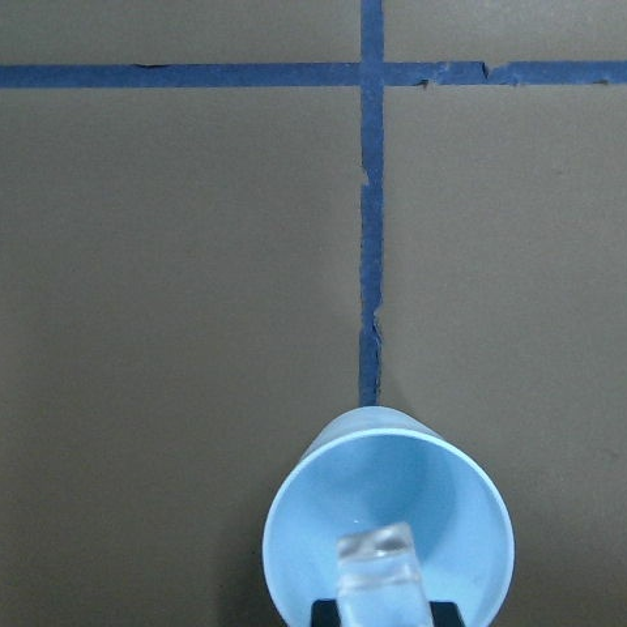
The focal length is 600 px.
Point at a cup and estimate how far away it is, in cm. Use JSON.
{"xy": [376, 469], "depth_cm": 26.3}
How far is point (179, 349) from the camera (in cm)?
26.7
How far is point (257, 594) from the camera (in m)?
0.272
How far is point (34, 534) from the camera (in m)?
0.273
